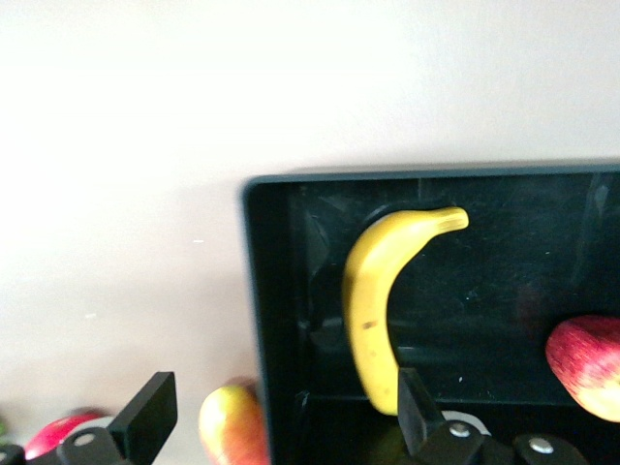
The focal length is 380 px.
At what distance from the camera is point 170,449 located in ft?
1.344

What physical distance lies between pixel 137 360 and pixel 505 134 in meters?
0.393

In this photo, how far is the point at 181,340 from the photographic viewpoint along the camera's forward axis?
365 millimetres

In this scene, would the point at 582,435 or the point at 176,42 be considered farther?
the point at 582,435

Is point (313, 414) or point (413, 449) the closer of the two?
point (413, 449)

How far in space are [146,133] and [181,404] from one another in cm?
27.3

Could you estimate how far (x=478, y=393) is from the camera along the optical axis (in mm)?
345

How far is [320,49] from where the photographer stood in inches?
10.83

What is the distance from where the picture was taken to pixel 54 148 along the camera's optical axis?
32.2 centimetres

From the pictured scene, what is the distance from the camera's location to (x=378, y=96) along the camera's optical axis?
0.280 metres

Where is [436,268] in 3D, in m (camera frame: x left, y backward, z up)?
(-0.104, -0.315, -0.027)

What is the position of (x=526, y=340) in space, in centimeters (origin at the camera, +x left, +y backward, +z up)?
(-18.6, -32.4, -9.0)

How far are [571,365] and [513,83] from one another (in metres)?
0.215

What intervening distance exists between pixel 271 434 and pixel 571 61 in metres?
0.339

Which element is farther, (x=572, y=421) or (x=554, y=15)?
(x=572, y=421)

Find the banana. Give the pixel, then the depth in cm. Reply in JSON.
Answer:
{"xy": [382, 300], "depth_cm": 29.4}

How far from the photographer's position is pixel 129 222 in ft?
1.096

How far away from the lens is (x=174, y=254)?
0.338m
